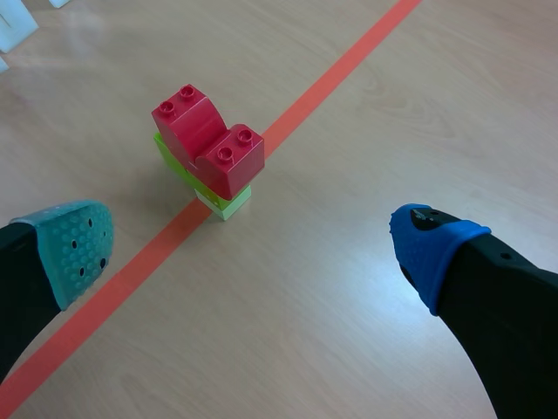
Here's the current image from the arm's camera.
the point at (144,35) compared to the point at (32,271), nearer:
the point at (32,271)
the point at (387,43) depth (from camera):
37 centimeters
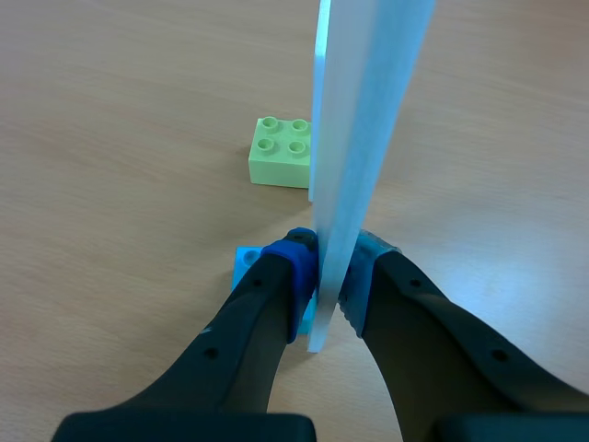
the point at (432,410) compared to the point at (188,289), nearer:
the point at (432,410)
the point at (207,69) depth (from camera):
24 centimeters
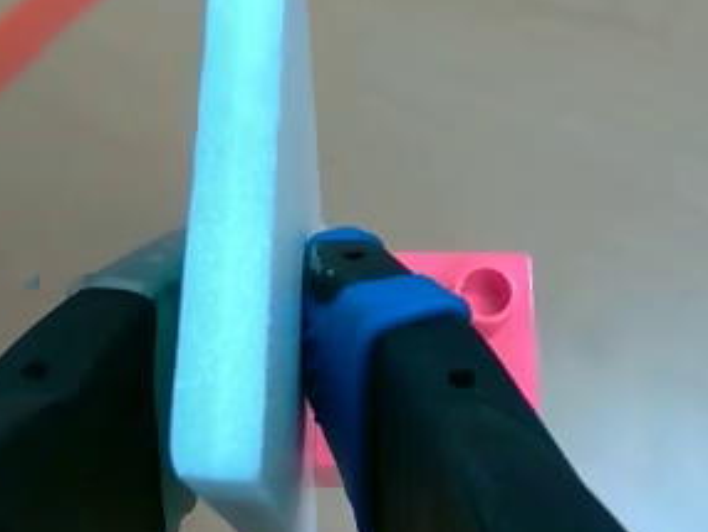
the point at (550,293) compared to the point at (3,387), nearer:
the point at (3,387)
the point at (122,105) depth (from camera):
29 centimeters
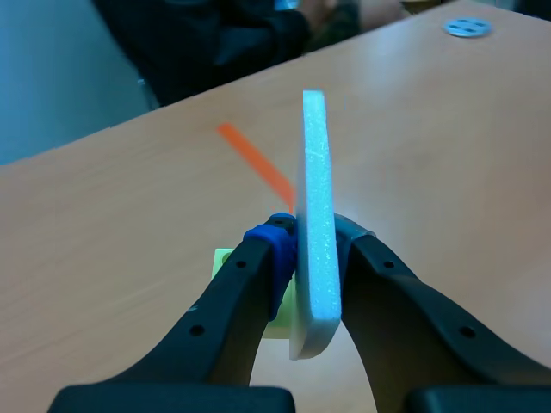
the point at (333,307) compared to the point at (495,18), nearer:
the point at (333,307)
the point at (83,217) depth (from camera):
34 centimeters
